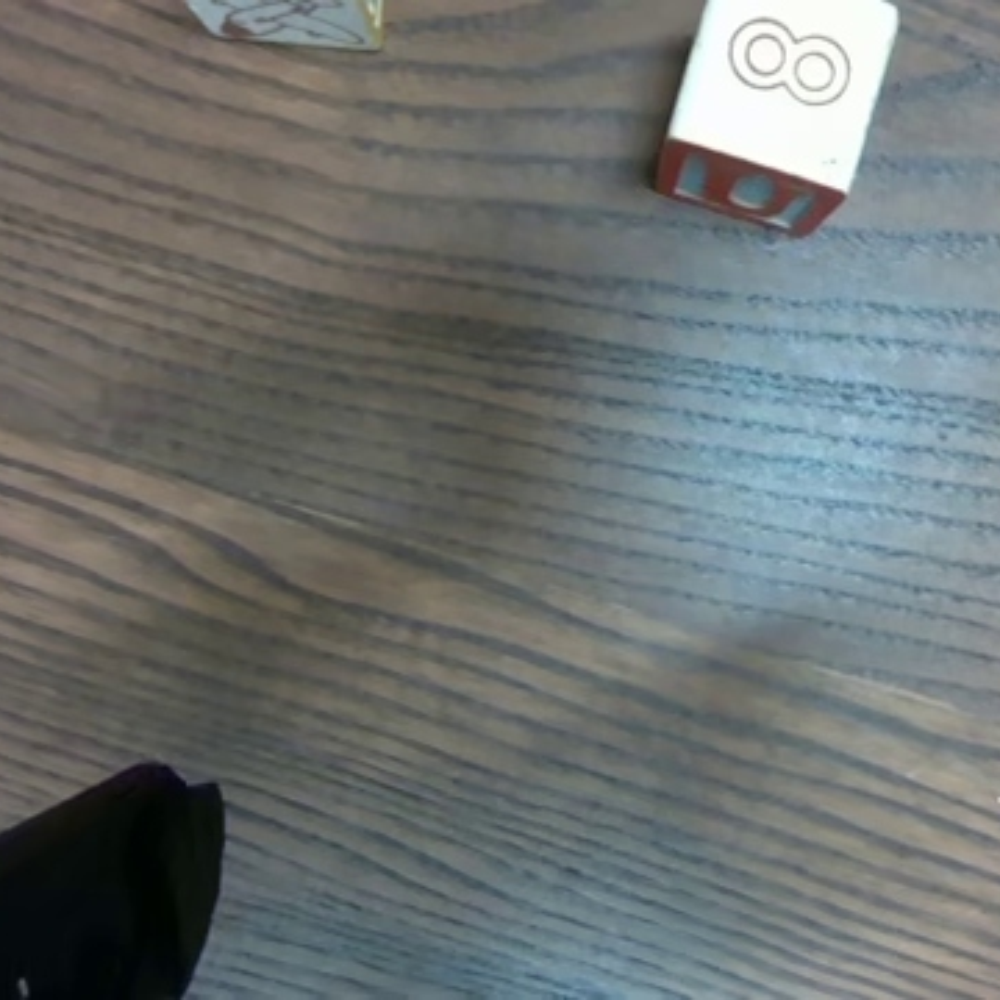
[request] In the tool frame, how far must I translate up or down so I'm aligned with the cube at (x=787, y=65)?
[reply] up 7.2 cm
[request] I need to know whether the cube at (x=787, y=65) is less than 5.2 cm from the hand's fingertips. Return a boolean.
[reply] false
